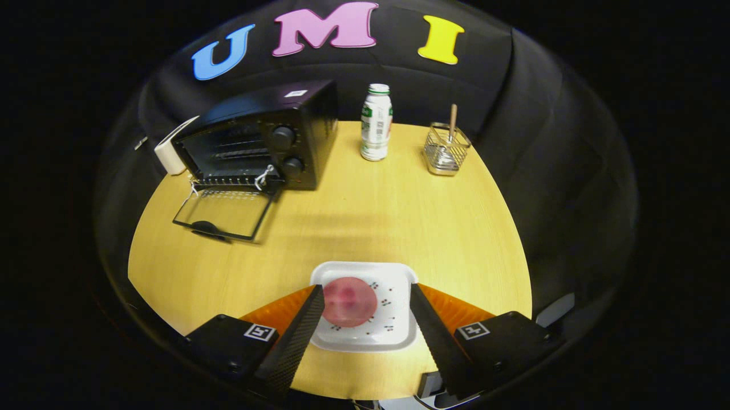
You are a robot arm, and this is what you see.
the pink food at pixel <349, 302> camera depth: 0.23 m
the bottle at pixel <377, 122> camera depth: 0.33 m
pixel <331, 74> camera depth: 0.48 m
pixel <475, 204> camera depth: 0.35 m
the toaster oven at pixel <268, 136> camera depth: 0.24 m
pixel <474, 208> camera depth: 0.35 m
